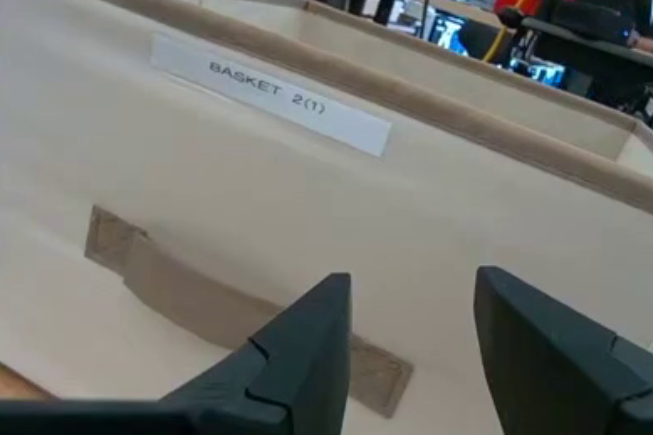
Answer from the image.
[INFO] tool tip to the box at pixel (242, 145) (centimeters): 11.4
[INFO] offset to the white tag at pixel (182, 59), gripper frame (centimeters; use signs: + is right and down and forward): -7.7, -3.7, +10.8
